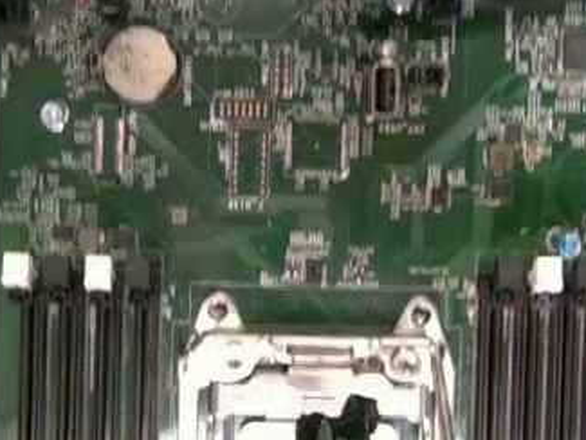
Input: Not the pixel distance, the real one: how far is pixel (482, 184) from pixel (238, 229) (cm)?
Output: 6.9 cm
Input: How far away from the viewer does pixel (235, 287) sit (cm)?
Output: 20.2 cm
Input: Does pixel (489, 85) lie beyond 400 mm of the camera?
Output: no
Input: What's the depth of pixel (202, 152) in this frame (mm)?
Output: 198 mm
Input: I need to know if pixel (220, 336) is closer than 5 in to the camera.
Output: no
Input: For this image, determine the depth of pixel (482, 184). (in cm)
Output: 20.1 cm
